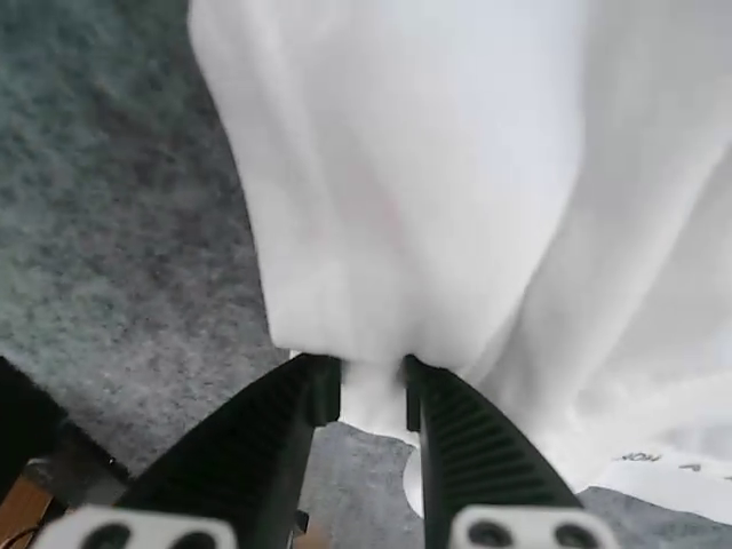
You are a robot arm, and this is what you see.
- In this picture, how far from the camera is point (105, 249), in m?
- 0.102 meters.
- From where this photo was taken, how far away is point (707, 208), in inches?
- Somewhere near 3.2 inches.
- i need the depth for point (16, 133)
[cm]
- The depth is 8.5 centimeters.
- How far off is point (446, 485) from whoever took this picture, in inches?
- Somewhere near 3.4 inches.
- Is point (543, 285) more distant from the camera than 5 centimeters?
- Yes.
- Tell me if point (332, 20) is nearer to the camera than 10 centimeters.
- Yes.
